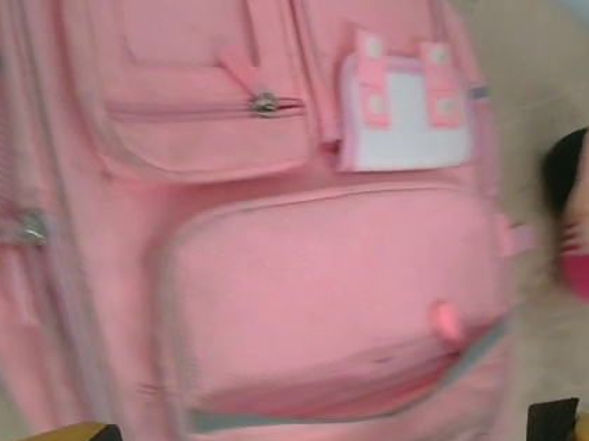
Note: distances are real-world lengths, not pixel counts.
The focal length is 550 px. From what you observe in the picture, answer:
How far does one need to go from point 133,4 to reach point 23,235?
0.118 metres

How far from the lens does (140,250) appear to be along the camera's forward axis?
0.241m

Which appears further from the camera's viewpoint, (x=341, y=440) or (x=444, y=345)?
(x=444, y=345)

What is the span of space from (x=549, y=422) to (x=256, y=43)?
0.247 meters

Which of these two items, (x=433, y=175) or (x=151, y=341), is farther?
(x=433, y=175)

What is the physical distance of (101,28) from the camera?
248 mm

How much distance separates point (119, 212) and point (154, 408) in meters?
0.086

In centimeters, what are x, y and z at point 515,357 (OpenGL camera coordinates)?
(20.8, -12.9, -49.6)

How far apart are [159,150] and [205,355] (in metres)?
0.092

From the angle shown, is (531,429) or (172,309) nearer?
(531,429)

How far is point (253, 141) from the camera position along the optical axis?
10.52 inches

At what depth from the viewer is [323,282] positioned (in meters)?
0.273

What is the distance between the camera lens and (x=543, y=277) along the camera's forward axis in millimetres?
543

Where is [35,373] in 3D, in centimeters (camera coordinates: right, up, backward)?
(-11.3, -6.7, -23.9)

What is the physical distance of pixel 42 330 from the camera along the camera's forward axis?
0.770ft

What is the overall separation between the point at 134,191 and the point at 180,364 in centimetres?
7.9

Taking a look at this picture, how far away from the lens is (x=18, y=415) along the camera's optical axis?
268 mm

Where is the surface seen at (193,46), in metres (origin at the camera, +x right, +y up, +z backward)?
(-0.049, 0.085, -0.273)

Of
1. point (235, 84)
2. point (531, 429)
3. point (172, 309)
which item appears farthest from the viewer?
point (235, 84)

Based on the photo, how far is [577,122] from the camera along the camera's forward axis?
0.634 m

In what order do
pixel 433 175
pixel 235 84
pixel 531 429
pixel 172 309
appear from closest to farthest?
pixel 531 429
pixel 172 309
pixel 235 84
pixel 433 175

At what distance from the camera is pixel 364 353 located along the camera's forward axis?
0.283m

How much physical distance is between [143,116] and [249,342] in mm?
112
